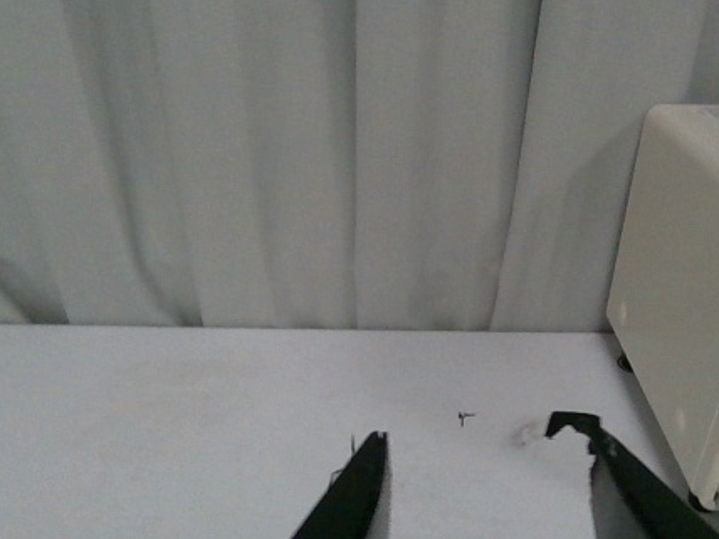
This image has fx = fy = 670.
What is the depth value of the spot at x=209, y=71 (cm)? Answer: 45.9 centimetres
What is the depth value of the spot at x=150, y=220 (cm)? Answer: 54.0 centimetres
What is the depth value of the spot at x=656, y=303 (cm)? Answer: 42.8 centimetres
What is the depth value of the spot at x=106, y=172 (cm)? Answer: 50.5 centimetres
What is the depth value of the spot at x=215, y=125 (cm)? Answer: 47.9 centimetres
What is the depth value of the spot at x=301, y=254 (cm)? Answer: 53.8 centimetres
